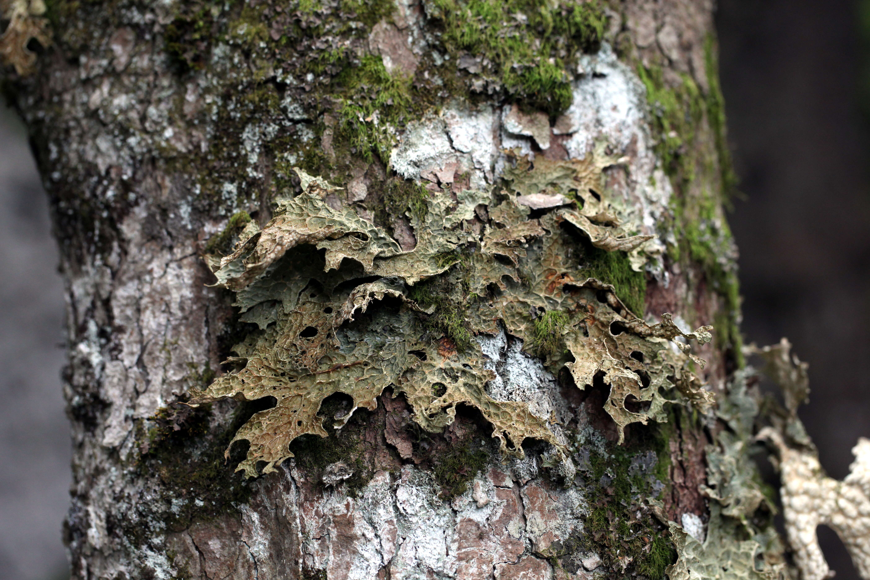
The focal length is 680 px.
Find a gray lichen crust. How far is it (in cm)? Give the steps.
Position in the image: (417, 356)
Edge pixels: (243, 317), (708, 330)
Span in the image = sqrt((708 - 243)^2 + (330 - 317)^2) = 465 px
Actual span ≈ 15.5 cm
Depth = focal length * actual span / span in the image = 680 * 15.5 / 465 = 22.7 cm
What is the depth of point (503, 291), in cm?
23.1
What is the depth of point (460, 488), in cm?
21.6
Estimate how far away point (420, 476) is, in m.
0.216
